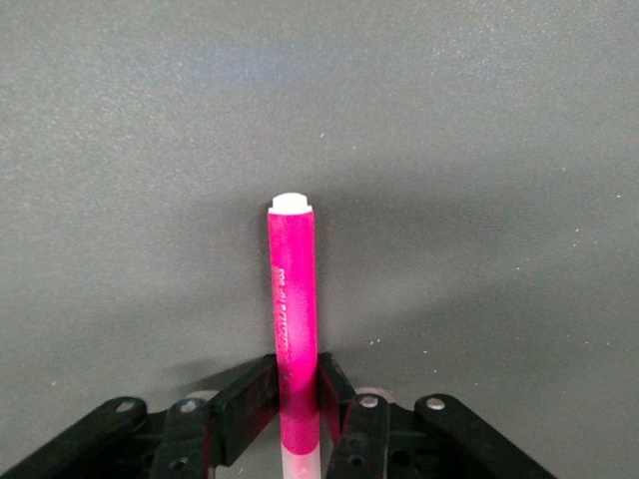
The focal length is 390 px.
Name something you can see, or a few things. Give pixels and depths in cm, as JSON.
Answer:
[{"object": "magenta-pink marker", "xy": [293, 298], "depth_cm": 13.1}]

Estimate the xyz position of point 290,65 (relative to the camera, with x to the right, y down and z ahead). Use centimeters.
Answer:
(-1.1, -6.1, 13.2)

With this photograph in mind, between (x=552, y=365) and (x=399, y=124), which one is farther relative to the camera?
(x=552, y=365)

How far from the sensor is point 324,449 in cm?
8.9

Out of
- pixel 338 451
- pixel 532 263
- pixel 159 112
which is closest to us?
pixel 338 451

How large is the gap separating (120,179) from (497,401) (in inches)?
6.90

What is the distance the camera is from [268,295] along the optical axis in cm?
14.7

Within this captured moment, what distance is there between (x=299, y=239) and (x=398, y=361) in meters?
0.07

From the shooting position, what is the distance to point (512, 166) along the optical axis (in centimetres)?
14.6

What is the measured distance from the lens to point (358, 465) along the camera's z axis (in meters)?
0.08

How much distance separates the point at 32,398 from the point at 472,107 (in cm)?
19.8

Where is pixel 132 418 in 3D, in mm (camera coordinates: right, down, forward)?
(-51, 47, 103)

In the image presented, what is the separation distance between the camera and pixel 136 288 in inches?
5.57

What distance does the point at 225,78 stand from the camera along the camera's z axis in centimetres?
13.1

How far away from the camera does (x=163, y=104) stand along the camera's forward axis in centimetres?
13.0

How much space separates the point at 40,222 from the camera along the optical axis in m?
0.13

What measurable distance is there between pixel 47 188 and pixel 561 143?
0.19 metres

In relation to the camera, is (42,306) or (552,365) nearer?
(42,306)
